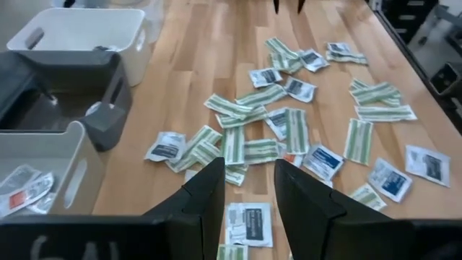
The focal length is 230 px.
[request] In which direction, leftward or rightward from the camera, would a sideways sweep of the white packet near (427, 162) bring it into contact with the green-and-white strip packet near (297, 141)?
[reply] Leftward
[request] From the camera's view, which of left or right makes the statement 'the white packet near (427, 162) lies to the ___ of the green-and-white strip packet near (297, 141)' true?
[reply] Right
